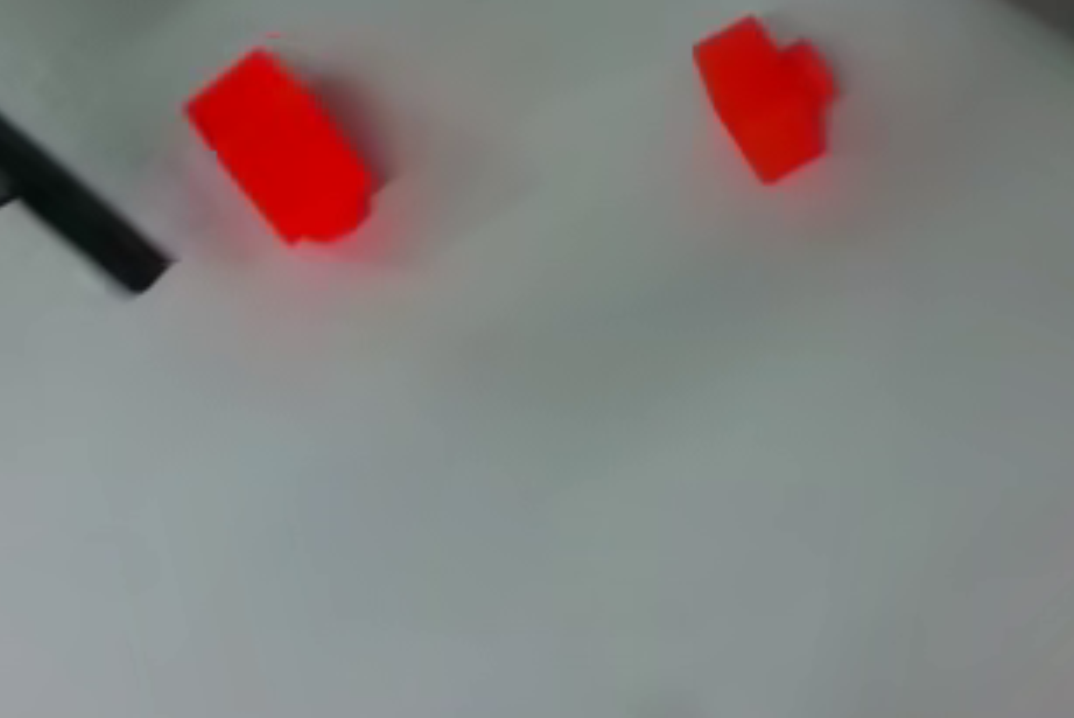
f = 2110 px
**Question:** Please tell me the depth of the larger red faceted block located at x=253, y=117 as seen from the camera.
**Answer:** The larger red faceted block located at x=253, y=117 appears at a camera distance of 30.7 cm.

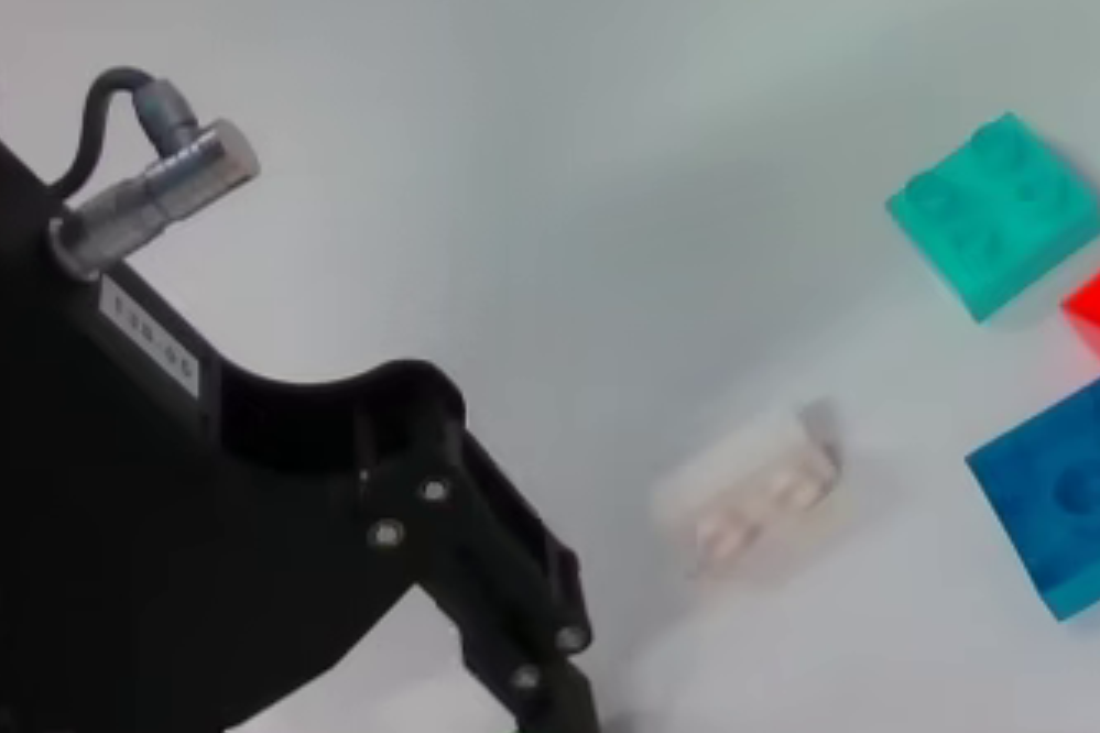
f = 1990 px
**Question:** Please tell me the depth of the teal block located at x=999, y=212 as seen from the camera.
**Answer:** The teal block located at x=999, y=212 appears at a camera distance of 37.8 cm.

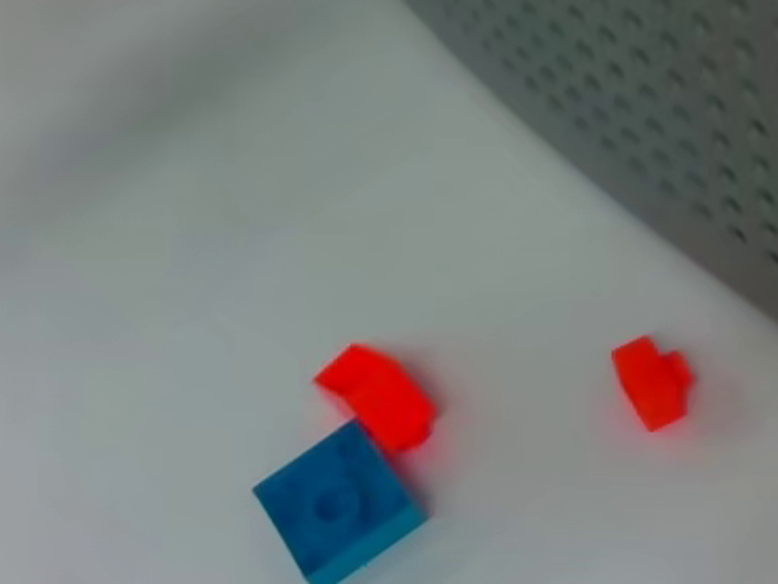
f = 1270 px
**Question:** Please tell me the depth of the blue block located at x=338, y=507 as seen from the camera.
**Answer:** The blue block located at x=338, y=507 appears at a camera distance of 31.3 cm.

